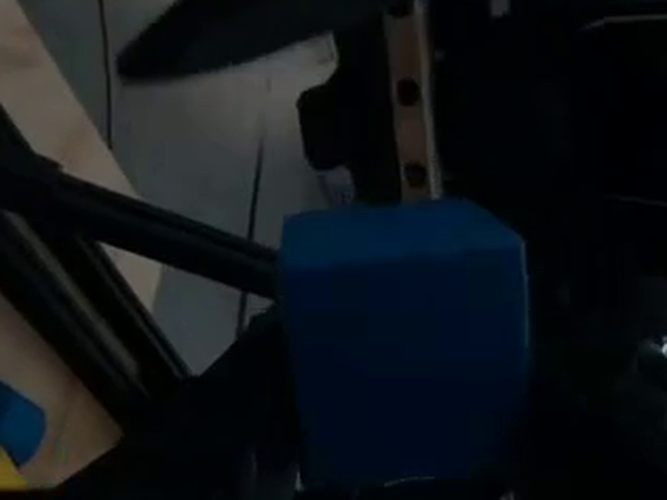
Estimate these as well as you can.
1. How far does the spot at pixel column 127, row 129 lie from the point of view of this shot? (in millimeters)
About 2026 millimeters
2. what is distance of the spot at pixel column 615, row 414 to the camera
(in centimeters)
About 7 centimeters
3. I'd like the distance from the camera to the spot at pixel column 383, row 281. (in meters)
About 0.08 meters
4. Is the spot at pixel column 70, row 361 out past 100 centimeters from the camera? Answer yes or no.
No
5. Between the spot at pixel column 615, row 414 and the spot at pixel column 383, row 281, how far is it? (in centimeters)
About 3 centimeters
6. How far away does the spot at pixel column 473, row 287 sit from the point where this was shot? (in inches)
About 3 inches
